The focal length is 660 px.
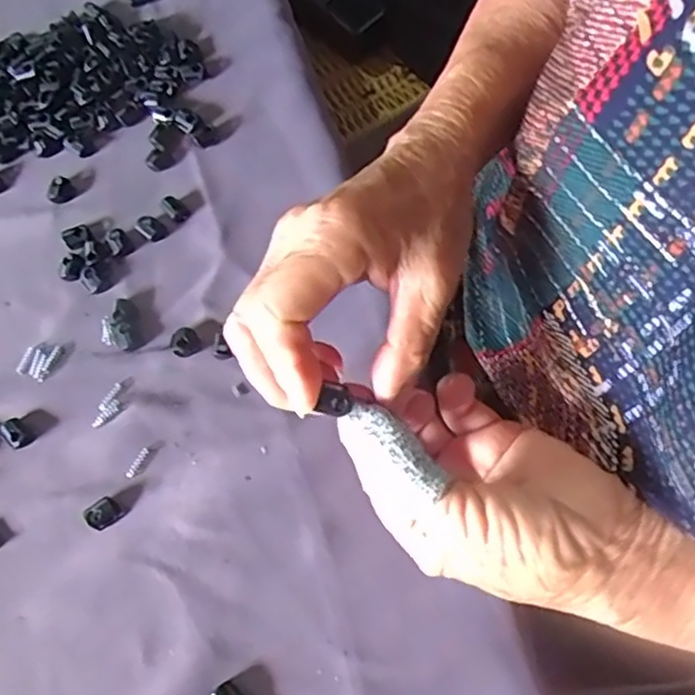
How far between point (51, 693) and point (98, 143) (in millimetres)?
298

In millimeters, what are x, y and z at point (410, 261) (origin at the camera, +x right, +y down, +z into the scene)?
(24, -32, 247)

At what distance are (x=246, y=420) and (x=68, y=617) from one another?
12.3cm

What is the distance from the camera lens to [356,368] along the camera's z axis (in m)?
0.352

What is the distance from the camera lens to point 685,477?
0.233 metres

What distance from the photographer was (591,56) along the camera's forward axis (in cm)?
23.0

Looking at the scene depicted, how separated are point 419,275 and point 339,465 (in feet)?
0.380

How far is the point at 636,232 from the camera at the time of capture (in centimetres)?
23.6

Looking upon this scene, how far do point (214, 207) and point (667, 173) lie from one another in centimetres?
24.8

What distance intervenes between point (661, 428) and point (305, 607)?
0.174 meters

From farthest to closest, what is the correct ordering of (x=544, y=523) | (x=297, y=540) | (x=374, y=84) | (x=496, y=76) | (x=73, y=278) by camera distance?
(x=374, y=84), (x=73, y=278), (x=297, y=540), (x=496, y=76), (x=544, y=523)

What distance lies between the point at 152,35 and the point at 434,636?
382mm

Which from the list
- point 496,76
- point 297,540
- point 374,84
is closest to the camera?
point 496,76

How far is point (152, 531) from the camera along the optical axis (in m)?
0.320

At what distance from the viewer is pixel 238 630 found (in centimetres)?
30.6

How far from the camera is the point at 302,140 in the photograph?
1.320ft

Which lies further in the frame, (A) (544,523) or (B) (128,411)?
(B) (128,411)

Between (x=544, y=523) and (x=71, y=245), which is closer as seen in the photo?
(x=544, y=523)

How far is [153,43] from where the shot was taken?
16.34 inches

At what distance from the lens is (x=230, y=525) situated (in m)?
0.318

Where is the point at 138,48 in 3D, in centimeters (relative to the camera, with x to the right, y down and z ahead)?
(-13.0, -18.5, 41.2)

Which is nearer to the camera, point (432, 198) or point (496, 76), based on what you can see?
point (432, 198)

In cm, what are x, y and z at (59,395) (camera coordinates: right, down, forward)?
(-15.1, 2.5, 34.9)
